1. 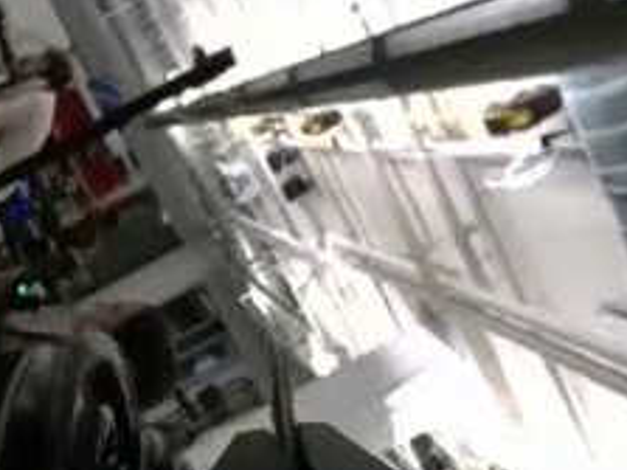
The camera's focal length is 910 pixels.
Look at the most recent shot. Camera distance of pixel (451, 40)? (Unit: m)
Approximately 2.47 metres.

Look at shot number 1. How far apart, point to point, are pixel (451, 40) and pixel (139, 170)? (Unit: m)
2.99 metres

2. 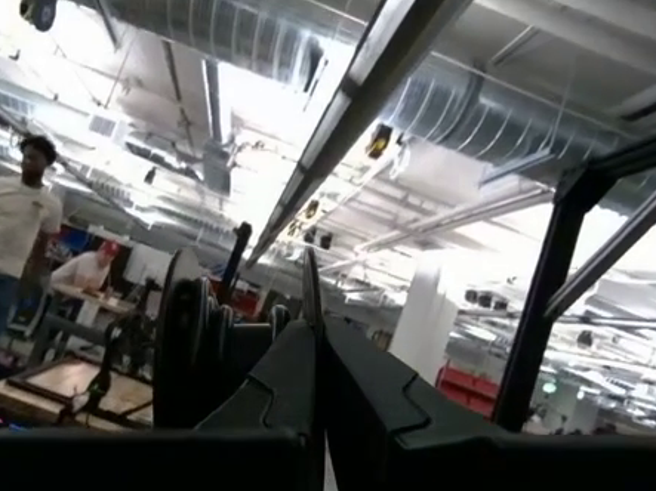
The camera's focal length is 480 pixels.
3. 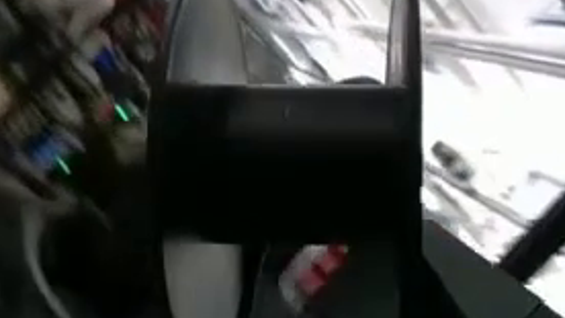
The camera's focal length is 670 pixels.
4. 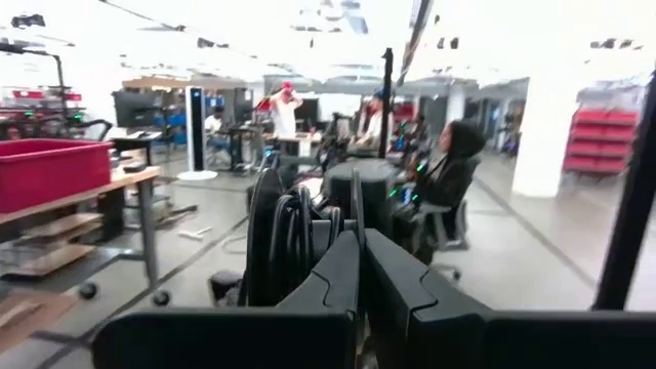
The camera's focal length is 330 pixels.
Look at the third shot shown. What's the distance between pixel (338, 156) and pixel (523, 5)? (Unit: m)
Just about 3.70 metres.

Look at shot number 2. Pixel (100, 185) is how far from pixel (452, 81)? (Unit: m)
They're about 4.10 metres apart.

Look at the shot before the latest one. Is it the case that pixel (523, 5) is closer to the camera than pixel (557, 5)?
No.

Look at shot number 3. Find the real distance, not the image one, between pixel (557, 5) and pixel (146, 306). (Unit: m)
I'd say 2.91 metres.

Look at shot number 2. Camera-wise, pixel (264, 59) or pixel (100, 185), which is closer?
Pretty sure it's pixel (264, 59).

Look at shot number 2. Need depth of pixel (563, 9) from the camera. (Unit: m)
Around 2.06 metres.

